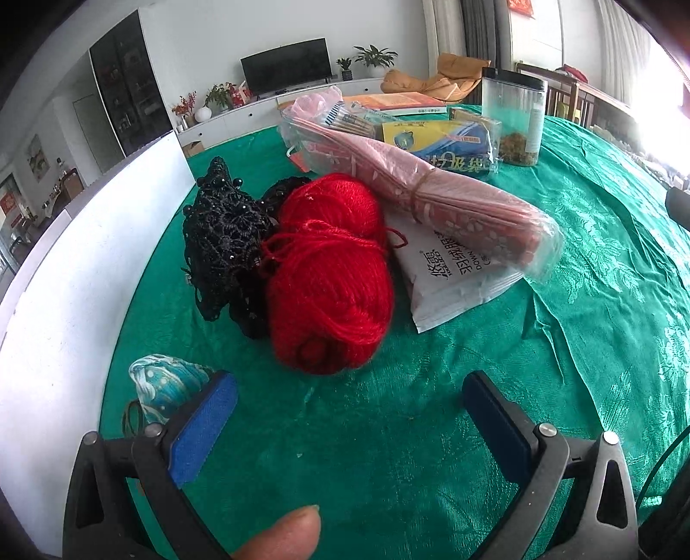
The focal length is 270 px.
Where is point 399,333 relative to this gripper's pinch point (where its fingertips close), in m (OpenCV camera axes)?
(0.028, -0.016, 0.009)

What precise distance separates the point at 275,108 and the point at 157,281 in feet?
10.235

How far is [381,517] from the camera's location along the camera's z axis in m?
0.083

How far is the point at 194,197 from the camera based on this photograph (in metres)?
0.312

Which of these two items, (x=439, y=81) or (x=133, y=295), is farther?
(x=439, y=81)

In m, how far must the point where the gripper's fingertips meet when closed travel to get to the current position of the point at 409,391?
0.033

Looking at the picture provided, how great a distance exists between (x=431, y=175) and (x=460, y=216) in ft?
0.118

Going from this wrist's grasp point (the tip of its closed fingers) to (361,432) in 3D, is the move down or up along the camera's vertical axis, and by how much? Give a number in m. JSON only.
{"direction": "down", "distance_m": 0.026}

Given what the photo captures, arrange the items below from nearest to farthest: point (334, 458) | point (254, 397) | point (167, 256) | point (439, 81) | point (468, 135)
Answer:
point (334, 458) < point (254, 397) < point (468, 135) < point (167, 256) < point (439, 81)

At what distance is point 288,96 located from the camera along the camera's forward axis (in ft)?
7.528

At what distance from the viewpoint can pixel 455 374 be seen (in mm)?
120

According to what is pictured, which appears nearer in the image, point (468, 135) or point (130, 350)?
point (130, 350)

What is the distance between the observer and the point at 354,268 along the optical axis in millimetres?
105

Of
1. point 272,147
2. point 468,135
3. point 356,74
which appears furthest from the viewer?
point 356,74

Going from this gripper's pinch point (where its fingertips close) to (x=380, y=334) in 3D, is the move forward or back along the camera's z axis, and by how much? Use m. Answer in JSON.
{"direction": "back", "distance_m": 0.021}

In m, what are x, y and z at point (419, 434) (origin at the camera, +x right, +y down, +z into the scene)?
(0.032, 0.061, 0.105)

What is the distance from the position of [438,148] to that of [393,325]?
0.552 feet

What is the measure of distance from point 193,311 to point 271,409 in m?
0.101

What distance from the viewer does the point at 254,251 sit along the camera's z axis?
12.8 centimetres

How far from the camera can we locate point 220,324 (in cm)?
16.0

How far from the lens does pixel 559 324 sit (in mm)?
122

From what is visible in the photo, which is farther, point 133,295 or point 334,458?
point 133,295

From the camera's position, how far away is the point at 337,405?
0.392 feet

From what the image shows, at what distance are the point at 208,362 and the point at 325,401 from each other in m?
0.077

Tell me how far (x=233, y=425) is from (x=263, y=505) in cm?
4.5

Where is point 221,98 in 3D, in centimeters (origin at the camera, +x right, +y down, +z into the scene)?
(-152.3, -241.4, 227.7)

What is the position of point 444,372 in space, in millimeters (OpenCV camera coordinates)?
(48, 37, 122)
